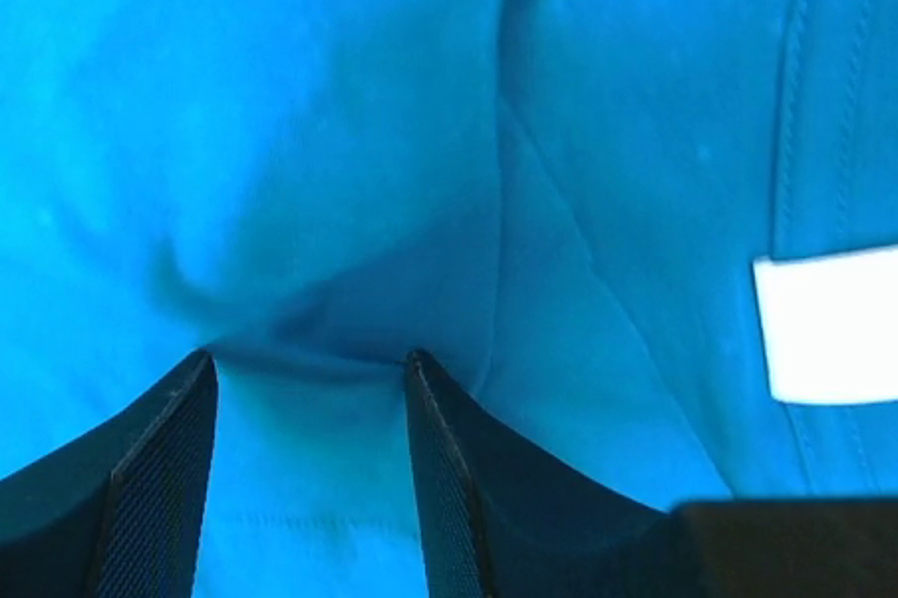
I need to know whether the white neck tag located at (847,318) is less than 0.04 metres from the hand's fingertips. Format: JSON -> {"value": false}
